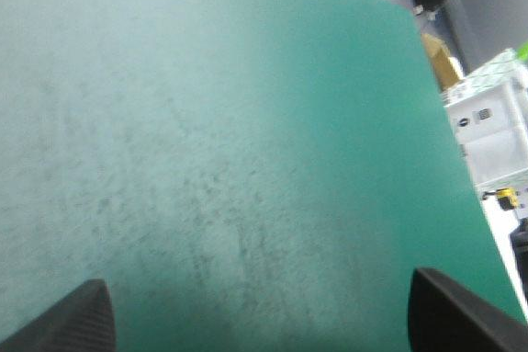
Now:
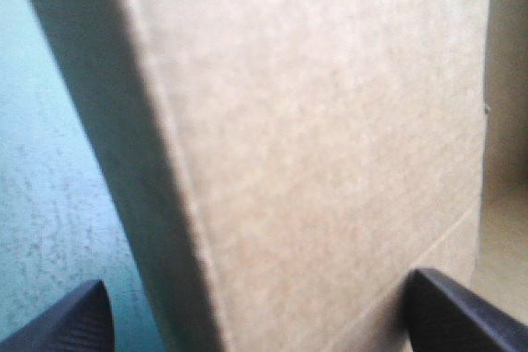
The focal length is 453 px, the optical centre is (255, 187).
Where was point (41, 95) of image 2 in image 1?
[88, 30]
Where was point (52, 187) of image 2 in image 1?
[114, 137]
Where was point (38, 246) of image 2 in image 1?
[110, 203]
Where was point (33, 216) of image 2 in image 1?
[101, 168]
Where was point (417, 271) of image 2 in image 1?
on the gripper
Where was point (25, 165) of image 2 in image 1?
[84, 109]
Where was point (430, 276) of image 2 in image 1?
on the gripper
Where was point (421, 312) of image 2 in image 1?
on the gripper
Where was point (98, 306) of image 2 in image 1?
on the gripper
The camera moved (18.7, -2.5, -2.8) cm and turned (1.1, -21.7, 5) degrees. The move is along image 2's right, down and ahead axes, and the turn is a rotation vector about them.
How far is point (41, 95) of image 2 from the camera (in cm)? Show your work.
Same point in image 1: (88, 30)
Lens distortion: small
Corrected for the turn = (88, 30) rotated by (-1.1, 21.7, -5) degrees = (255, 57)
Disparity in x = 255 - 41 = 214 px
Pixels from centre = 255 - 255 = 0 px
Depth = (focal length * move right - pixels from centre * move ahead) / disparity = (453 * 18.7 - 0 * (-2.8)) / 214 = (8471.1 - 0) / 214 = 8471.1 / 214 = 39.6 cm
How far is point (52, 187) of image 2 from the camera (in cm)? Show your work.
Same point in image 1: (114, 137)
Lens distortion: small
Corrected for the turn = (114, 137) rotated by (-1.1, 21.7, -5) degrees = (287, 152)
Disparity in x = 287 - 52 = 235 px
Pixels from centre = 287 - 255 = 32 px
Depth = (focal length * move right - pixels from centre * move ahead) / disparity = (453 * 18.7 - 32 * (-2.8)) / 235 = (8471.1 - (-89.6)) / 235 = 8560.7 / 235 = 36.4 cm
